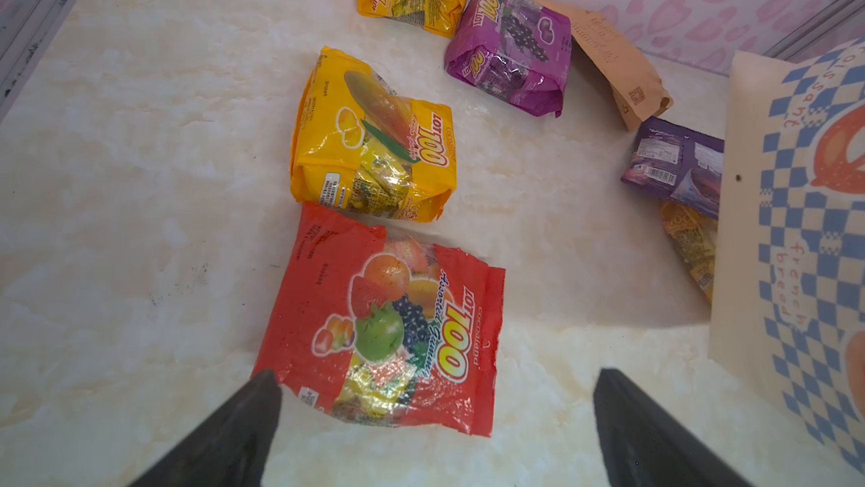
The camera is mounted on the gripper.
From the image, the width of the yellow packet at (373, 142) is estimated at 15.1 centimeters.
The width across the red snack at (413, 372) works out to 17.7 centimeters.
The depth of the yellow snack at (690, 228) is 43.4 centimeters.
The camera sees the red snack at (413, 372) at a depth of 24.0 centimeters.
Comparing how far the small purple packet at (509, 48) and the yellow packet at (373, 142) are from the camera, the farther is the small purple packet.
